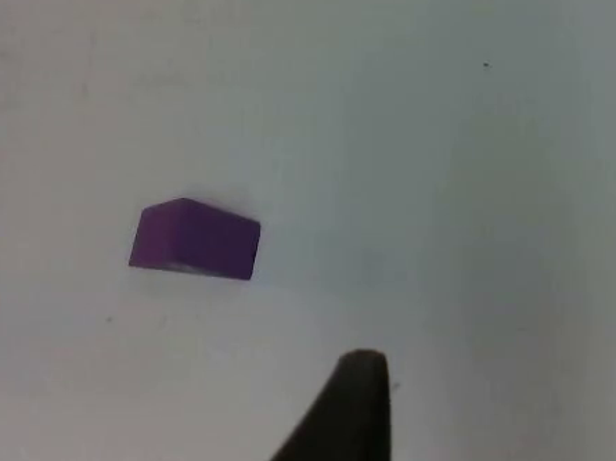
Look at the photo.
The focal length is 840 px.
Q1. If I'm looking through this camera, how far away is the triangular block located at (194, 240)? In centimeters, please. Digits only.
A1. 38.2

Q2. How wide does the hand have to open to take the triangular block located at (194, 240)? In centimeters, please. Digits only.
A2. 3.2

